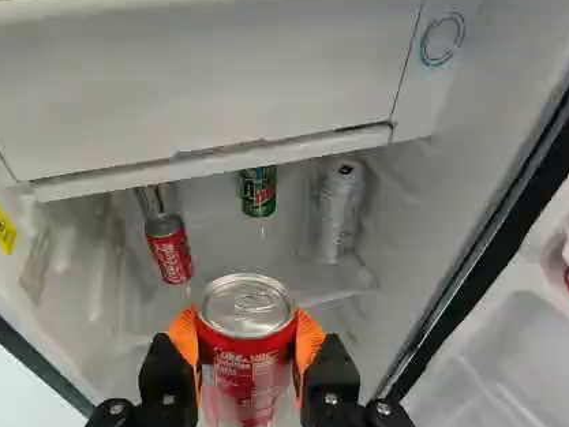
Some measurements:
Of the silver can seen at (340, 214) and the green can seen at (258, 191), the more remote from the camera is the green can.
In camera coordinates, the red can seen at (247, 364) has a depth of 15.2 centimetres.
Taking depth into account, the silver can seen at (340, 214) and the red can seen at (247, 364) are 35.5 centimetres apart.
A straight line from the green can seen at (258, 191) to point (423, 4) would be 38.8 centimetres long.
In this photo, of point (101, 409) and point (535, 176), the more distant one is point (535, 176).
